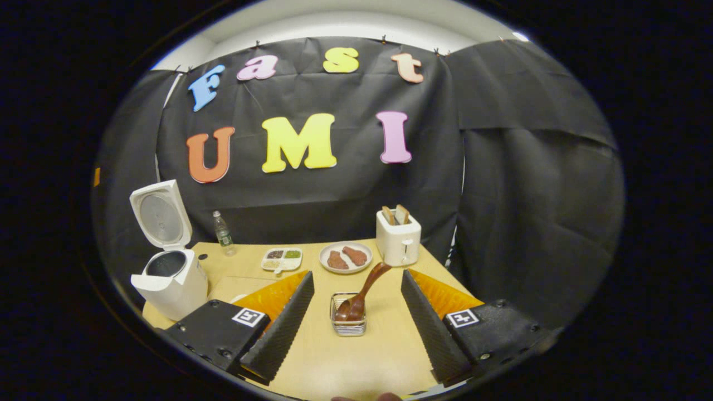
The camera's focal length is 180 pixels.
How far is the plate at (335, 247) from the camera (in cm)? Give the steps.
True span ≈ 20.0 cm
Opposite edges: (318, 257), (371, 257)
Span in the image = 371 - 318 = 53 px
Depth = focal length × true span / span in the image = 180 × 20.0 / 53 = 67.9 cm
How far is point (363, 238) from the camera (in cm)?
92.7
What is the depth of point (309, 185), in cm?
81.5
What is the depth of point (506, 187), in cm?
63.9
